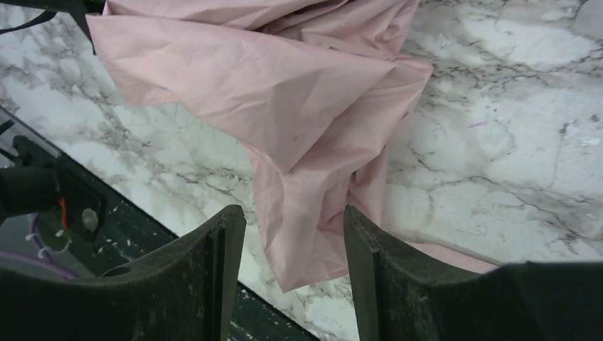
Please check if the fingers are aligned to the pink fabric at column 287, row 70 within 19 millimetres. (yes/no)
No
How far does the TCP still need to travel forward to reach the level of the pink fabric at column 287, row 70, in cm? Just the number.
4.8
